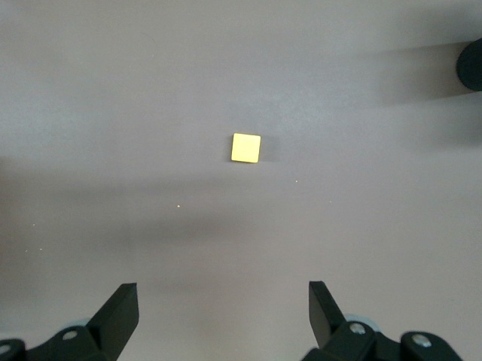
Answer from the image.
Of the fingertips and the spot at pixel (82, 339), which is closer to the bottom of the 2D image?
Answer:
The spot at pixel (82, 339)
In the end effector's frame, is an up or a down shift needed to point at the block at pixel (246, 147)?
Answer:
Up
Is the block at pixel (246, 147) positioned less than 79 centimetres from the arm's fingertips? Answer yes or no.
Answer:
Yes
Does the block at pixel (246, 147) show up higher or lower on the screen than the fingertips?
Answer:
Higher
